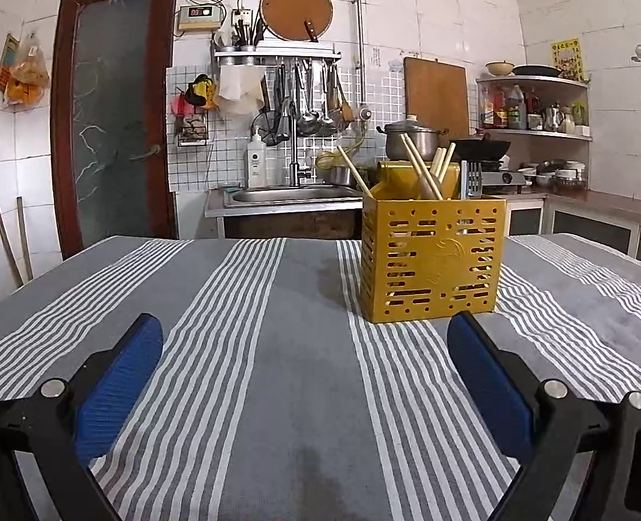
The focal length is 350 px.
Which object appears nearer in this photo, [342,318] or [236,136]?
[342,318]

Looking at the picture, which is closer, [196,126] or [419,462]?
[419,462]

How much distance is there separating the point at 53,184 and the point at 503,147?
221.1 centimetres

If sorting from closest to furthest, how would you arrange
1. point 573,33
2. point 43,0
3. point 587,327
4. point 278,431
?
point 278,431 < point 587,327 < point 43,0 < point 573,33

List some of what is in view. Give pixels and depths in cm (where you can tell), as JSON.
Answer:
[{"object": "sink counter", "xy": [287, 199]}, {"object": "door", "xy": [113, 109], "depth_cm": 131.1}, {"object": "fork", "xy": [473, 179]}, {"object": "yellow perforated utensil holder", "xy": [433, 258], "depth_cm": 34.2}]

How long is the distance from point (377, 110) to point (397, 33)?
0.481 meters

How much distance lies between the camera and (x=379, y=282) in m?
0.347

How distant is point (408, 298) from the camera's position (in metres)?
0.353

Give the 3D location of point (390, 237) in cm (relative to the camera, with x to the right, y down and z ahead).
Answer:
(6.8, -2.2, 33.3)

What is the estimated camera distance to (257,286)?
43.9 cm

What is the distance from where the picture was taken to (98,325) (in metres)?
0.310

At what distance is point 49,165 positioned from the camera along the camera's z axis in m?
1.272

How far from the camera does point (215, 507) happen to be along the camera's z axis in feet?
0.473

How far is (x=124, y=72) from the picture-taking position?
126.8 centimetres

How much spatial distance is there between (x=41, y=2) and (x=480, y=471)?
2236mm

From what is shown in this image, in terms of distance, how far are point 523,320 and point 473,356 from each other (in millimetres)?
302

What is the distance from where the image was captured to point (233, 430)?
206 millimetres

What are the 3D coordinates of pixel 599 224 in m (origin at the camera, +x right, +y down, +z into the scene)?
(1.220, -0.109, 1.144)
